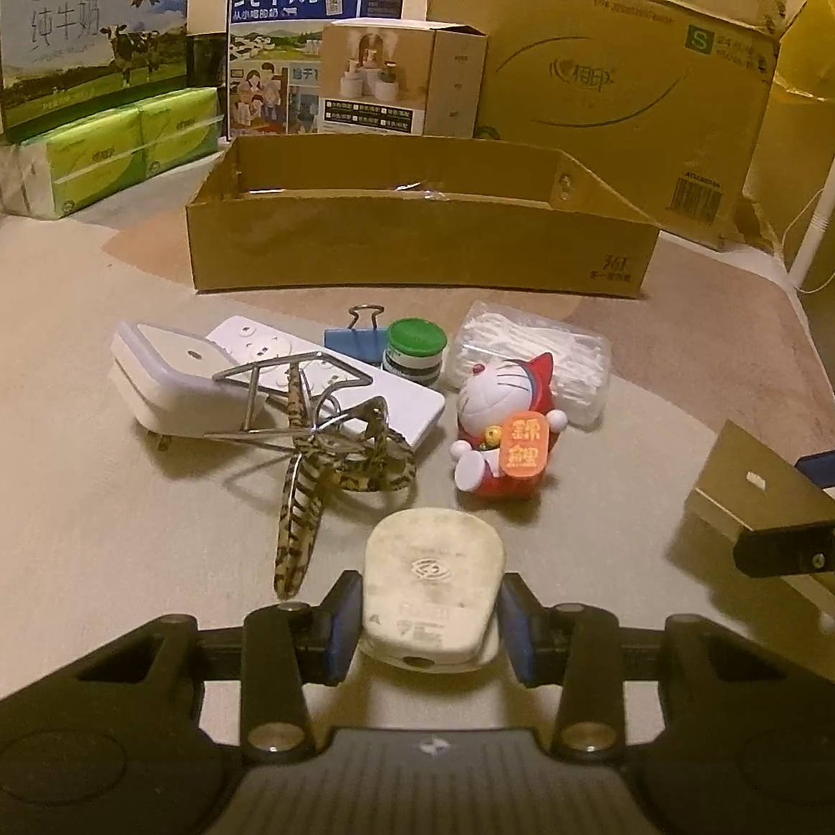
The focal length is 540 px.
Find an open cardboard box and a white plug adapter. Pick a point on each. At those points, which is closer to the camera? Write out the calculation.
Open cardboard box: at (420, 244), depth: about 33.6 cm
White plug adapter: at (434, 581), depth: about 14.6 cm
Compare the depths: 14.6 < 33.6
Closer: white plug adapter
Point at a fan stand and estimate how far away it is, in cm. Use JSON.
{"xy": [828, 187], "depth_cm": 72.1}
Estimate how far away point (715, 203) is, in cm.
49.9
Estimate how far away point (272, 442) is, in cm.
24.5
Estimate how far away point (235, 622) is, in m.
0.181
